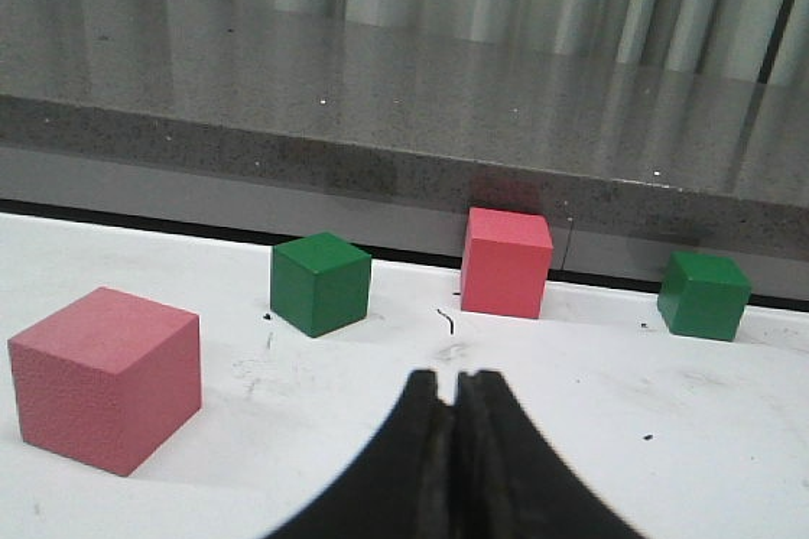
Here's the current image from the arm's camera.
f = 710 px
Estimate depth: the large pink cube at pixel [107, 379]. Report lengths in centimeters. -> 32 centimeters
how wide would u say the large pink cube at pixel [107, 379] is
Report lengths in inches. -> 4 inches
